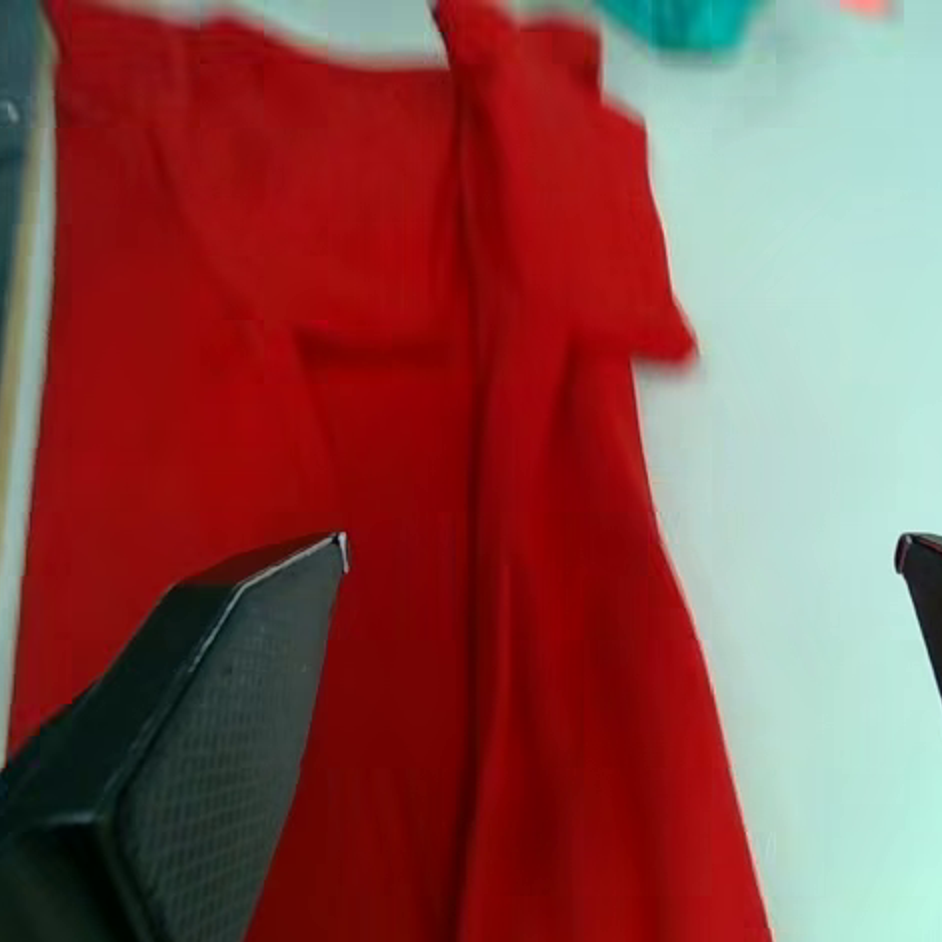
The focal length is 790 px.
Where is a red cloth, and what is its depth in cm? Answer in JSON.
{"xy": [365, 295], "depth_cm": 24.7}
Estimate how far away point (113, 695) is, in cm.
6.1
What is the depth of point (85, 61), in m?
0.268
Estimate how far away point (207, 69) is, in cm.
28.3
